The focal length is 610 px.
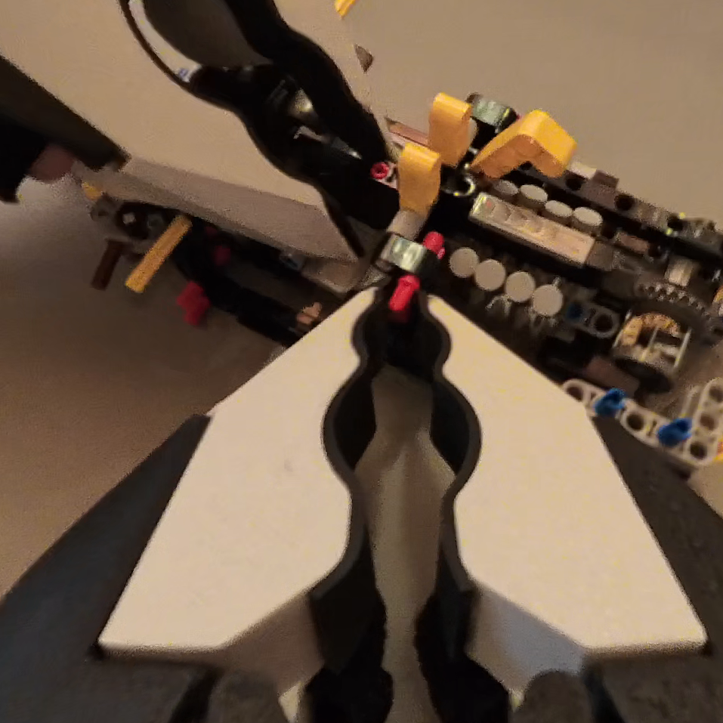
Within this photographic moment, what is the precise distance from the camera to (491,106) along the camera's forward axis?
160 millimetres

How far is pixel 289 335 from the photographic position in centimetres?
18.7

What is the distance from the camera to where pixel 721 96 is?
22.4 cm

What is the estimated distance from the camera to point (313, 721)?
15.2 centimetres

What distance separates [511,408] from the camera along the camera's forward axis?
9.5cm

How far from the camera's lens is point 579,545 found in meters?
0.07

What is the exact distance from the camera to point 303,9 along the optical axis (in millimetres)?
141

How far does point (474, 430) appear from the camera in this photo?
0.09m
